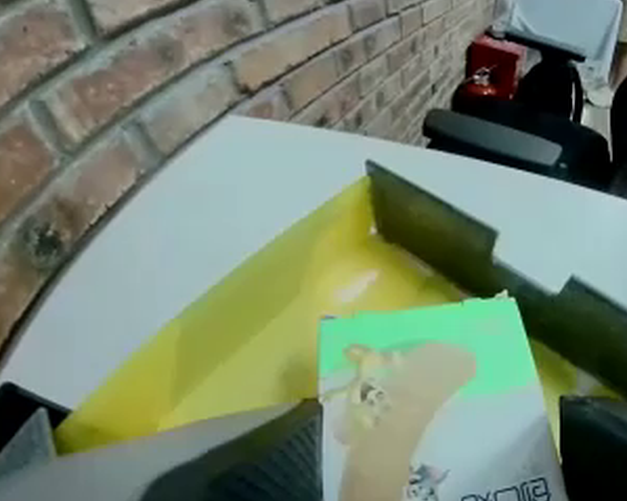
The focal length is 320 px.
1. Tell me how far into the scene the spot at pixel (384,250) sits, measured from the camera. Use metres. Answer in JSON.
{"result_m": 0.189}
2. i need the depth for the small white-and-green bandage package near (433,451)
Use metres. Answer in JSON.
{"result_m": 0.076}
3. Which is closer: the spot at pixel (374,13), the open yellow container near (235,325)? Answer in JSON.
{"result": "open yellow container near (235,325)"}
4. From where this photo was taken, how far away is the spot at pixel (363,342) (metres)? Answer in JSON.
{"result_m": 0.098}
